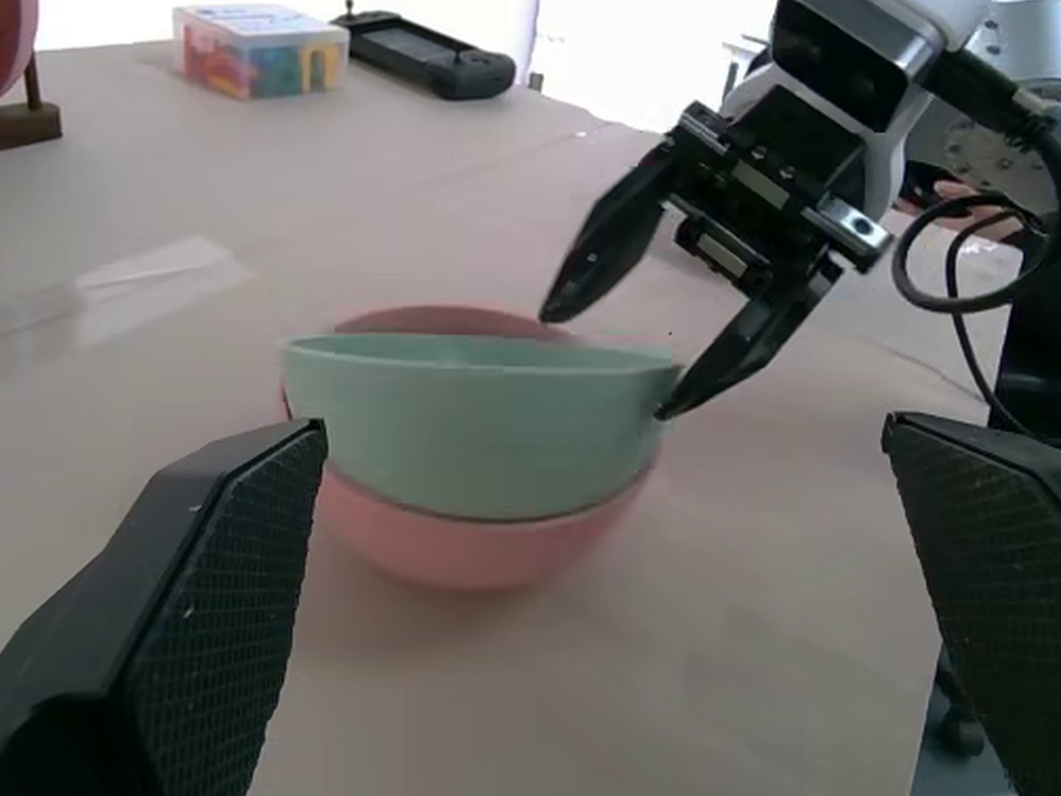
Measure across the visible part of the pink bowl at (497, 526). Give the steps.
Physical size ≈ 8.8 cm
Edge pixels: (329, 529), (611, 525)
Size in pixels = √((611 - 329)² + (529 - 525)²) = 282 px
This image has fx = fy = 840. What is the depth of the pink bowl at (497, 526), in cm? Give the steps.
Depth = focal length · physical size / size in pixels = 840 · 8.8 / 282 = 26.2 cm
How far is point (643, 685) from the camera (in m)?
0.265
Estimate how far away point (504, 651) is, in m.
0.266
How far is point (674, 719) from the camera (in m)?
0.257
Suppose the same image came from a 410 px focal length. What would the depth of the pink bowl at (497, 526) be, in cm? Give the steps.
Depth = focal length · physical size / size in pixels = 410 · 8.8 / 282 = 12.8 cm
